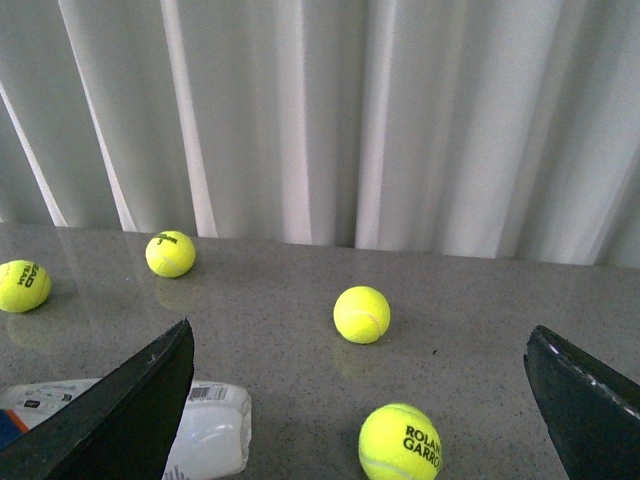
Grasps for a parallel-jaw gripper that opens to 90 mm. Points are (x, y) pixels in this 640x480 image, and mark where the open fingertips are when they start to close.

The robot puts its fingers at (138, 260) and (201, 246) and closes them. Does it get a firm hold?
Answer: Yes

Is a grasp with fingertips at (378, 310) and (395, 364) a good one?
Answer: No

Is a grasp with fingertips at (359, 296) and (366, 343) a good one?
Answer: Yes

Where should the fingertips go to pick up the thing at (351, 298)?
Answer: [[331, 308], [393, 322]]

